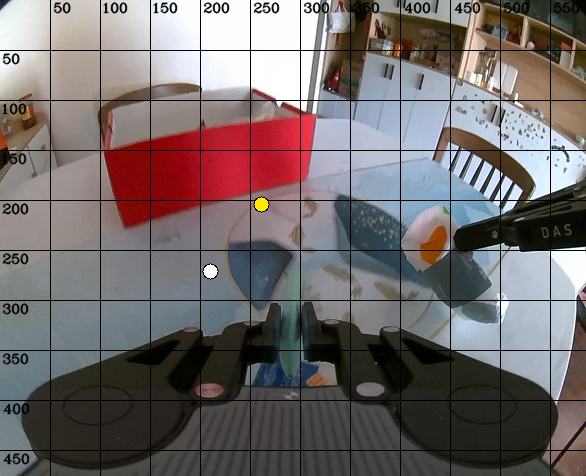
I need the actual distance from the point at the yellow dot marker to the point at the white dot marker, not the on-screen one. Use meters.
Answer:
It's about 0.13 meters.
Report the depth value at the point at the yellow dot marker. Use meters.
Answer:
I'd say 0.36 meters.
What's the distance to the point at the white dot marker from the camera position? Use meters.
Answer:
Roughly 0.27 meters.
